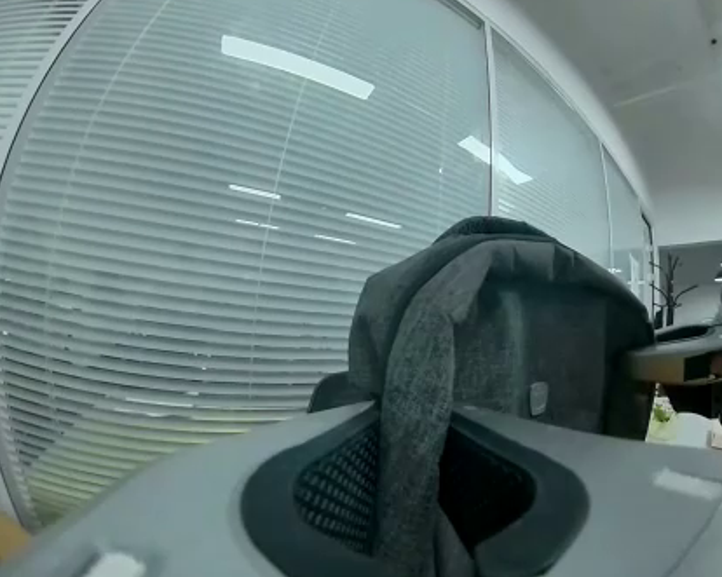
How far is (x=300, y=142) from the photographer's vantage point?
46.7 centimetres

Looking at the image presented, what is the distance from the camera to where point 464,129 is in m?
0.63

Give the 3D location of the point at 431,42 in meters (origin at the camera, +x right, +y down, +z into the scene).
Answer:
(0.188, -0.745, 0.593)

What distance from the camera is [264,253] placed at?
447mm

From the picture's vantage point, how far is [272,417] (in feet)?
1.47

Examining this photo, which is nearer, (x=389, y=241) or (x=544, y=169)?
(x=389, y=241)

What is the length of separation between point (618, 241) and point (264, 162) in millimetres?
1828

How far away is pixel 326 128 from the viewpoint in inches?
19.13

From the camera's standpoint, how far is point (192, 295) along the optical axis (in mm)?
402

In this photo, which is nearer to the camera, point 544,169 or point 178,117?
point 178,117

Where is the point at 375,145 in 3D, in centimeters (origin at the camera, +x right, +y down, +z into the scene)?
(2.6, -31.2, 52.9)

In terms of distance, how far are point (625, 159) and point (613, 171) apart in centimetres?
57.1

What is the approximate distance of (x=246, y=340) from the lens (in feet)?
1.43

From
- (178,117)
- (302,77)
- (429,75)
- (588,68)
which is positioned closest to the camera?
(178,117)

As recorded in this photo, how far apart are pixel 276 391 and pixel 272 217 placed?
307 mm

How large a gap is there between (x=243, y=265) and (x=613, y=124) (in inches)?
102.86

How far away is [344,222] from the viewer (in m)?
0.50
